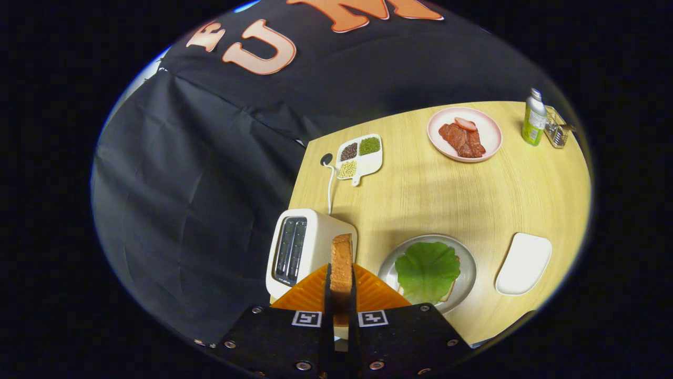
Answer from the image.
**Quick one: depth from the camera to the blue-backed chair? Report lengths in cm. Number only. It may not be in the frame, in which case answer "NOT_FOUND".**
NOT_FOUND

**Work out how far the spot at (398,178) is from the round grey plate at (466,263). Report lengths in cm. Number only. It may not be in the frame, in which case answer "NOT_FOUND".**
28.2

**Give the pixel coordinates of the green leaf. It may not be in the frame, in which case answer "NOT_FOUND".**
(427,271)

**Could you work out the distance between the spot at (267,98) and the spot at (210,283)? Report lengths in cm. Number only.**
111.4

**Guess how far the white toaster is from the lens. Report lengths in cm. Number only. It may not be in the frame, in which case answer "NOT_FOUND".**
25.9

